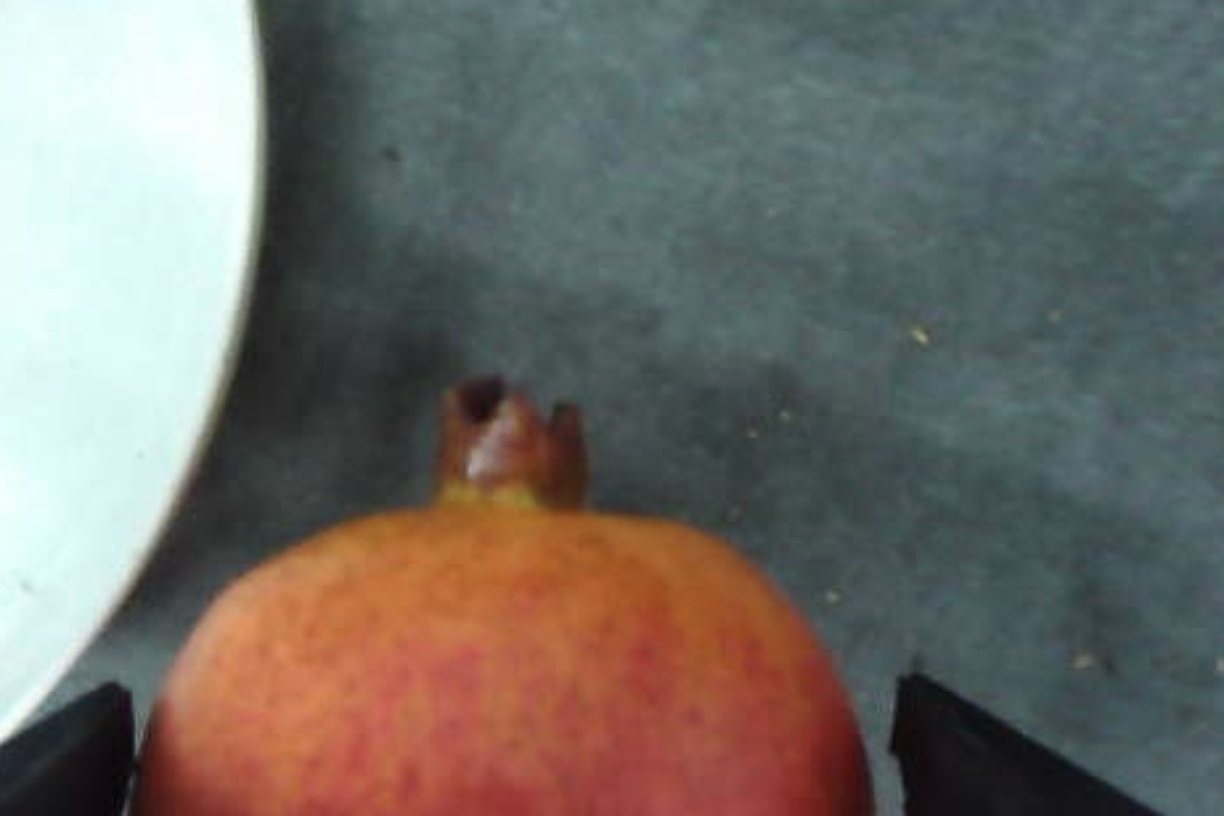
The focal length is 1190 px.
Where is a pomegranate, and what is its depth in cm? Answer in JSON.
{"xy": [502, 788], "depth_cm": 9.2}
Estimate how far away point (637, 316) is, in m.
0.158
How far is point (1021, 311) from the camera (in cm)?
15.1
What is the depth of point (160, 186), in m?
0.158
